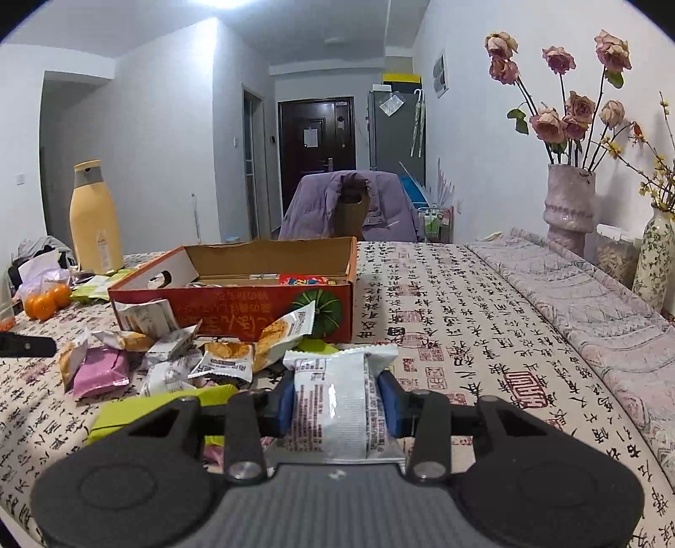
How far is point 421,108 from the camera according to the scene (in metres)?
2.62

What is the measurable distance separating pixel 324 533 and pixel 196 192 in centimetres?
317.6

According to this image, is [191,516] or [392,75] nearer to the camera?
[191,516]

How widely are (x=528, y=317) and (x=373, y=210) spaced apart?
3.189 ft

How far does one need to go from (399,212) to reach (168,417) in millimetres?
1305

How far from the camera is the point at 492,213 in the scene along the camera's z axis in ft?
4.39

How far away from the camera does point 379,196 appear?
1.23m

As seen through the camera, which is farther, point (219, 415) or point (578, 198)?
point (578, 198)

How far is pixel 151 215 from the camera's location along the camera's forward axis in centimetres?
276.9

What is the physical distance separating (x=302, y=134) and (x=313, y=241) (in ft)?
15.31

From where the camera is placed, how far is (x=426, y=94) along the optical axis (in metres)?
2.45

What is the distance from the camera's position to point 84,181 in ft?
1.83

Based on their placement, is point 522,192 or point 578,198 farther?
point 522,192

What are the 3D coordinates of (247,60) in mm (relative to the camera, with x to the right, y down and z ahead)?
(-1129, -3035, 2905)

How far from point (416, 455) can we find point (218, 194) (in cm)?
313.4

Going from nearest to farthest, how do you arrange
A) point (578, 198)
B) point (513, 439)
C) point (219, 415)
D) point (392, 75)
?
1. point (513, 439)
2. point (219, 415)
3. point (578, 198)
4. point (392, 75)

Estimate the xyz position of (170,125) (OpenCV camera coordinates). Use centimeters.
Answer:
(-165.1, -175.7, 239.3)

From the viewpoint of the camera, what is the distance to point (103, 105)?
2235 millimetres

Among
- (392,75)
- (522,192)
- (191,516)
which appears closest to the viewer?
(191,516)

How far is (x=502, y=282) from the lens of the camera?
1.682 feet

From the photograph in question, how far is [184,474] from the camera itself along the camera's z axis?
5.0cm

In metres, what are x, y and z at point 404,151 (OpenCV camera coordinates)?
(0.666, -1.545, 2.858)

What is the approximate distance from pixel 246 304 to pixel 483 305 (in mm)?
325
